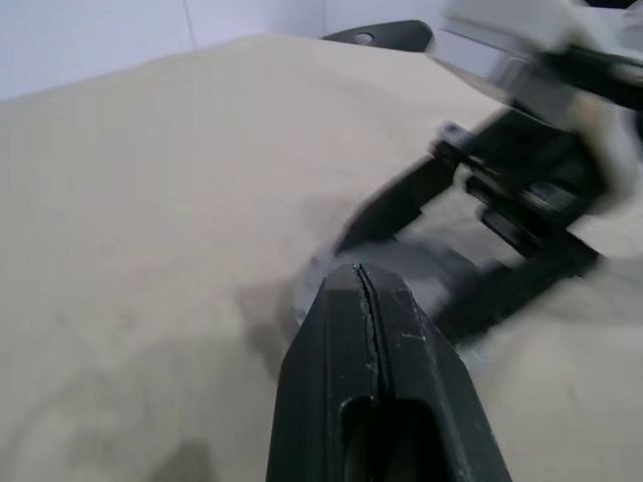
Range to the spot at (94, 331)?
(A) 366 millimetres
(B) 208 millimetres

(B) 208 millimetres

Give the depth of the spot at (480, 366) relative to the camera.
(A) 173 millimetres
(B) 104 millimetres

(A) 173 millimetres

For the log: distance between the spot at (88, 377) and the spot at (566, 79)?
(A) 232 millimetres
(B) 483 millimetres

(A) 232 millimetres

Can you tell how far the spot at (393, 292) is from the camera?
(A) 76 millimetres
(B) 38 millimetres

(A) 76 millimetres

